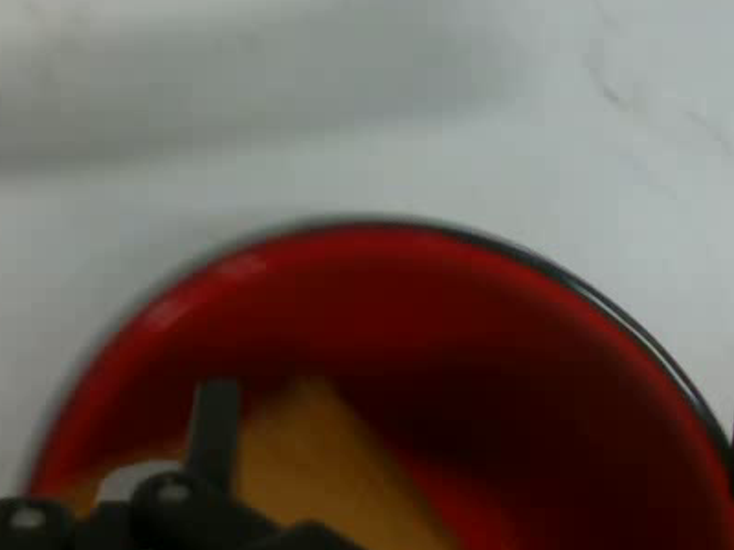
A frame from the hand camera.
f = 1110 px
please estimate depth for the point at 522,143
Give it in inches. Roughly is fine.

13 in

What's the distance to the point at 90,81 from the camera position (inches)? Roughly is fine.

13 in

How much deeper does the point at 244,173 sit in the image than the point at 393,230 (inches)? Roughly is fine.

3 in

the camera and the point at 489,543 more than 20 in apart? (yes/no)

No

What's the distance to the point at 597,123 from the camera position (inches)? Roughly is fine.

13 in

